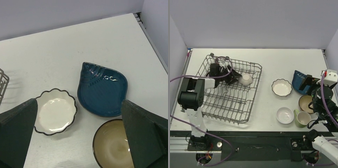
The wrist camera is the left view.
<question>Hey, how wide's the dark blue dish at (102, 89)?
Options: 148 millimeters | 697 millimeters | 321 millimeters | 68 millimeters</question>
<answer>148 millimeters</answer>
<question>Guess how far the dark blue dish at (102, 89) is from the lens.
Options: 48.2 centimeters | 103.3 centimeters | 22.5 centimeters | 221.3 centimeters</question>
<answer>48.2 centimeters</answer>
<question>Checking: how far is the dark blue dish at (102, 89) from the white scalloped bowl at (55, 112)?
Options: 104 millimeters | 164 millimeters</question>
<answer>164 millimeters</answer>
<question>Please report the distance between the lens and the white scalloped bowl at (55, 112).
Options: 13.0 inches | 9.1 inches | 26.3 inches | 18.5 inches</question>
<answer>18.5 inches</answer>
